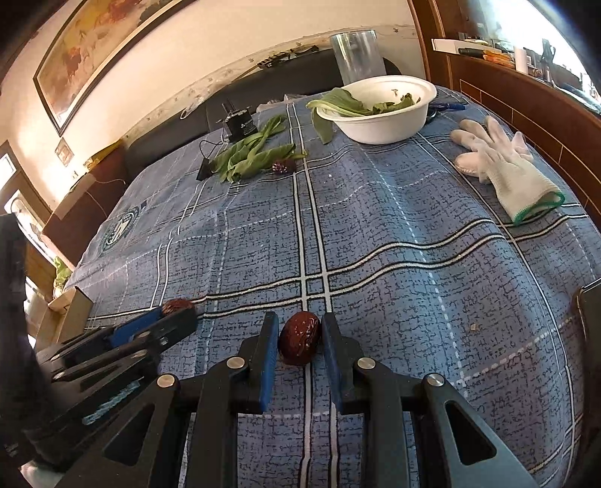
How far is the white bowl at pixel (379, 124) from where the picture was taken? ~19.3 centimeters
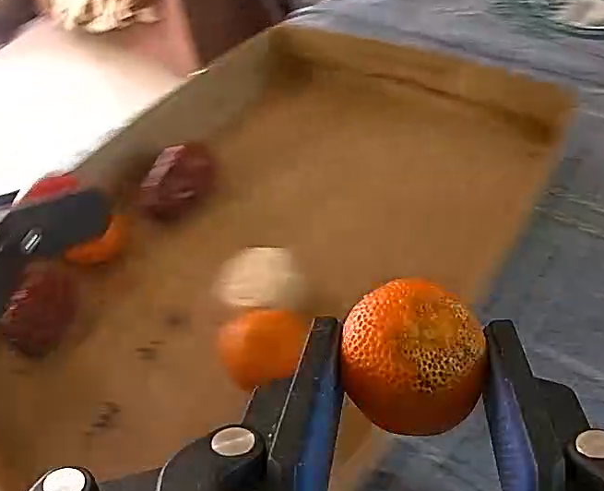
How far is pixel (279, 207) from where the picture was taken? ~28.4 centimeters
